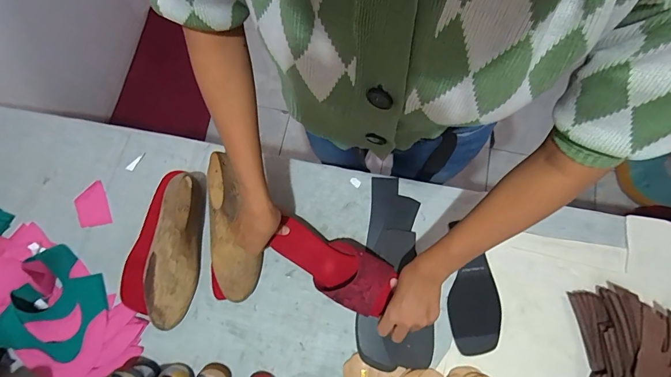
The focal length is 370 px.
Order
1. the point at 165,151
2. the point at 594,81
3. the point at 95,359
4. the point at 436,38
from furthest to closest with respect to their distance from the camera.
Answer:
the point at 165,151 > the point at 95,359 > the point at 594,81 > the point at 436,38

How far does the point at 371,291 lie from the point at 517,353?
249mm

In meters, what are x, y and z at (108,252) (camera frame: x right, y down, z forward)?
(-0.385, 0.108, 0.628)

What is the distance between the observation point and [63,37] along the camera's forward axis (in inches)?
47.97

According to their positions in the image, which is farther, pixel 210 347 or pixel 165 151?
pixel 165 151

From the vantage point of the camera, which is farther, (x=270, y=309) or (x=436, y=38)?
(x=270, y=309)

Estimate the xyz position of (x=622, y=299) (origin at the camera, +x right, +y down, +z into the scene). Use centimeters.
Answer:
(42.5, 16.4, 54.9)

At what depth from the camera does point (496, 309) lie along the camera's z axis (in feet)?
1.927

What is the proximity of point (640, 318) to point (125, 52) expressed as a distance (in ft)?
5.703

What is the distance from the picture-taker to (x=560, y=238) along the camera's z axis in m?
0.607

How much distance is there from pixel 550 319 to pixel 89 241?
768 millimetres

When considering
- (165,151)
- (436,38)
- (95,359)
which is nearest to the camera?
(436,38)

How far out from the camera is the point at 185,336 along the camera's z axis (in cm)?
60.0

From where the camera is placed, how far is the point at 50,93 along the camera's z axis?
1216 millimetres

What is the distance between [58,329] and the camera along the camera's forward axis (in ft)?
1.911

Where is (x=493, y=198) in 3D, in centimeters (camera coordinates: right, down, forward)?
(17.5, 1.1, 41.2)

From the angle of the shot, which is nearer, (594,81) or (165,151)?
(594,81)

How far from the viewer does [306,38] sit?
25.8cm

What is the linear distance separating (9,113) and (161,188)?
36.9cm

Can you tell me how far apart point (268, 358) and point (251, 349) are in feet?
0.102

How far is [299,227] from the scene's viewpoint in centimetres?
59.4

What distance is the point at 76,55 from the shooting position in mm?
1287

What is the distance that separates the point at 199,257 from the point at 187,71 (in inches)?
43.14
